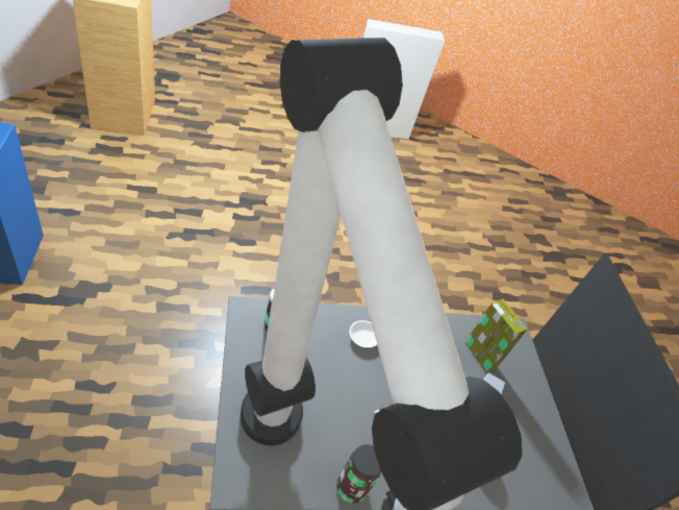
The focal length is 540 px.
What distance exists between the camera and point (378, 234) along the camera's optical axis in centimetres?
55.5

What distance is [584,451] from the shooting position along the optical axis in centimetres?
136.6

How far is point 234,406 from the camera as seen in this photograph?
1.175m

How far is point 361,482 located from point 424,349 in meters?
0.580

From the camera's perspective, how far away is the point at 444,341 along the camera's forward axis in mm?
539

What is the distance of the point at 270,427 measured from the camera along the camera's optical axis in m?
1.125

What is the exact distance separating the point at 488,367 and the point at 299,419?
509 mm

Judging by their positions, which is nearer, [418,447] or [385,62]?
[418,447]

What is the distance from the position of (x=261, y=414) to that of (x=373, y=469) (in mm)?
228

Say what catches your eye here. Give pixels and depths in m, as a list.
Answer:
- box (495, 335): 1.317 m
- bowl (362, 334): 1.370 m
- jar (358, 475): 1.001 m

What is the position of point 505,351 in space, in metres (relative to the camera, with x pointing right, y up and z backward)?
(0.401, -0.234, -1.324)

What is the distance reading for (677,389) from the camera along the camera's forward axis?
3.684ft

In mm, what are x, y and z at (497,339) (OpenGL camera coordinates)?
(378, -202, -1314)

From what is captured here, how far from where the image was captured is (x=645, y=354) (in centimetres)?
120.1

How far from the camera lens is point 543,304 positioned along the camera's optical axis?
8.501 ft

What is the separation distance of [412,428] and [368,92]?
0.351 metres

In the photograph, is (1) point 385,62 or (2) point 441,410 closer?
(2) point 441,410
